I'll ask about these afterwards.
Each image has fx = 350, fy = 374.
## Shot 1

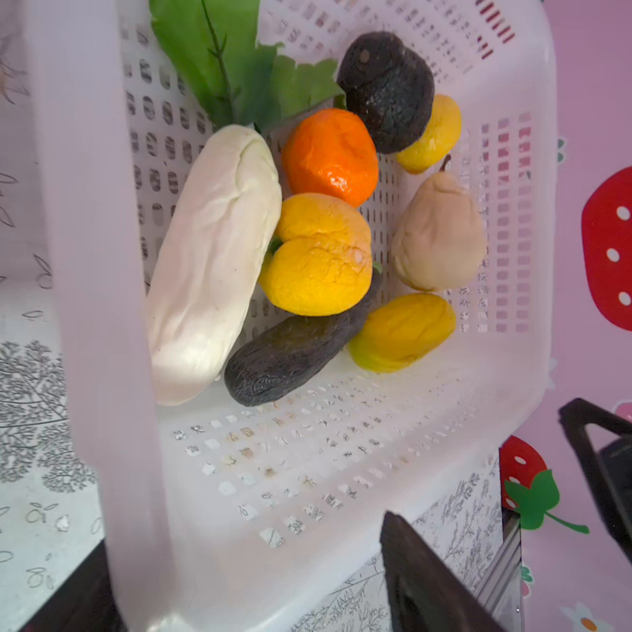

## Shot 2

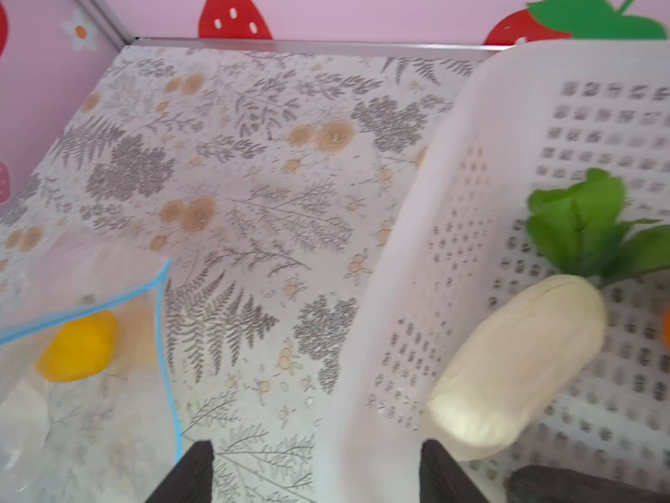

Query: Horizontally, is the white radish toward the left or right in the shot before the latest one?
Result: Left.
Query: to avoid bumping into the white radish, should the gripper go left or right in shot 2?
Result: Left.
